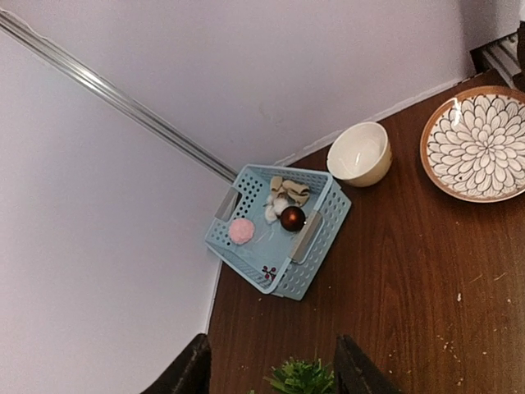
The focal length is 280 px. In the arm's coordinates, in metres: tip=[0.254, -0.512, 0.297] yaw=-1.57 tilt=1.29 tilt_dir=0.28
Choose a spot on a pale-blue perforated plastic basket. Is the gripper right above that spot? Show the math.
Pale-blue perforated plastic basket: pixel (296, 254)
Where the gripper would land: (441, 370)
Gap right in the image ≈ -0.138 m
Gap up in the image ≈ 0.194 m
Image right, in the arm's axes = (cos(yaw), sin(yaw)) = (cos(-1.57), sin(-1.57)) = (0.001, -1.000)
Image up, in the arm's axes = (-sin(yaw), cos(yaw)) = (1.000, 0.001)
Move = gap right × image right + gap up × image up = -0.138 × (0.001, -1.000) + 0.194 × (1.000, 0.001) = (0.194, 0.138) m
Goal = tip + move = (0.254, -0.512) + (0.194, 0.138) = (0.448, -0.374) m
Distance to move = √(0.194² + 0.138²) = 0.238 m
Lined up (within 0.02 m)? 0.238 ≥ 0.02, so no
